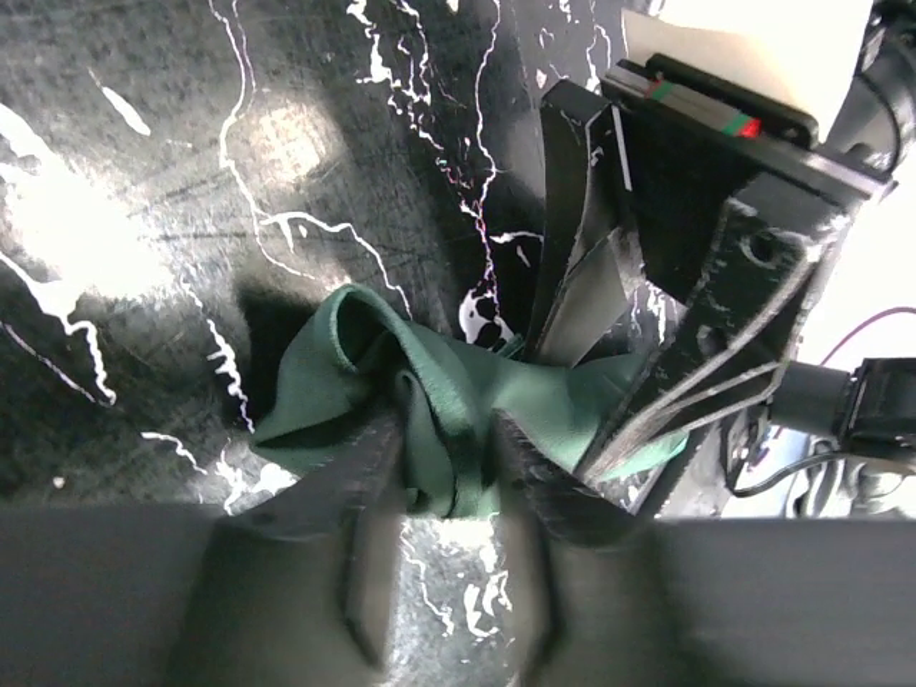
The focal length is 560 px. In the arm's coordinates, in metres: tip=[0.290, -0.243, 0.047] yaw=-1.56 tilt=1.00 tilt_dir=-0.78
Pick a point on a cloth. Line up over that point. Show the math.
Cloth: pixel (354, 354)
Where the gripper would land: (368, 392)
Offset right in the picture ≈ -0.022 m
Offset up in the picture ≈ 0.019 m
Picture right, in the arm's axes = (cos(yaw), sin(yaw)) = (cos(-1.56), sin(-1.56)) = (0.011, -1.000)
Picture up, in the arm's axes = (-sin(yaw), cos(yaw)) = (1.000, 0.011)
Move = offset right × picture right + offset up × picture up = -0.022 × (0.011, -1.000) + 0.019 × (1.000, 0.011) = (0.019, 0.022) m
New position = tip + move = (0.290, -0.243) + (0.019, 0.022) = (0.309, -0.221) m
Length of the move = √(0.019² + 0.022²) = 0.029 m
Lined up already (within 0.02 m)? 0.029 ≥ 0.02, so no
